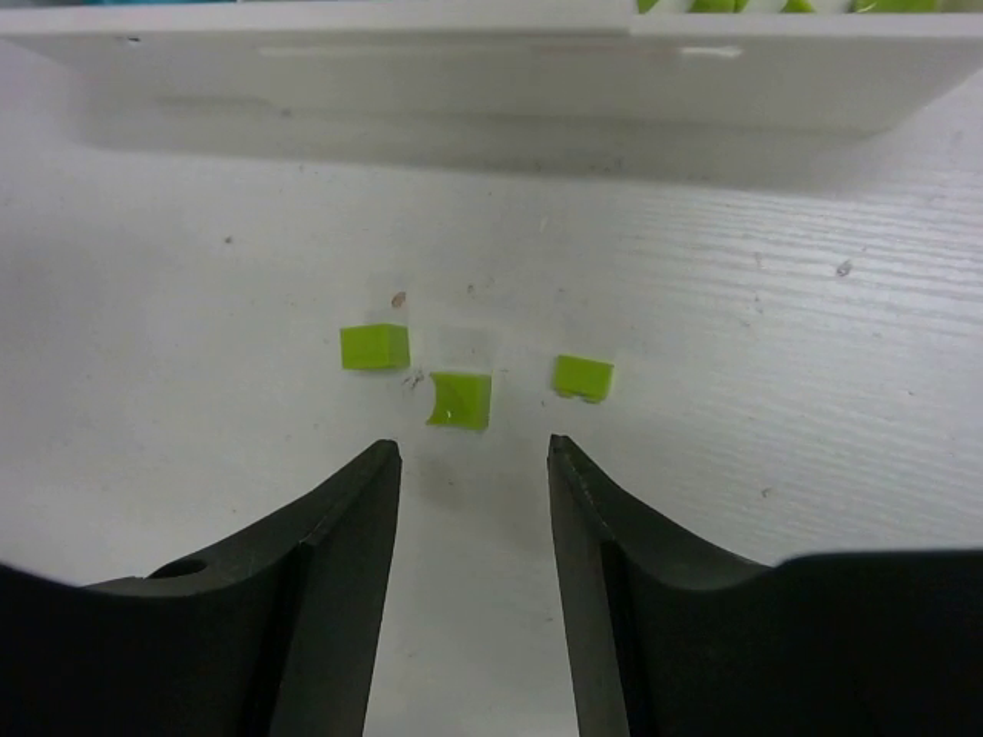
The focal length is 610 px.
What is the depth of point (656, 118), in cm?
17.0
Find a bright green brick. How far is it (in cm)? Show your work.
Position in the image: (370, 346)
Edges: (341, 347), (407, 347)
Size in the image = 407 − 341 = 66 px
Actual size ≈ 2.1 cm
Depth = focal length × actual size ÷ size in the image = 610 × 2.1 ÷ 66 = 19.4 cm
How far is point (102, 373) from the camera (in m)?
0.232
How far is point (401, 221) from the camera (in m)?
0.196
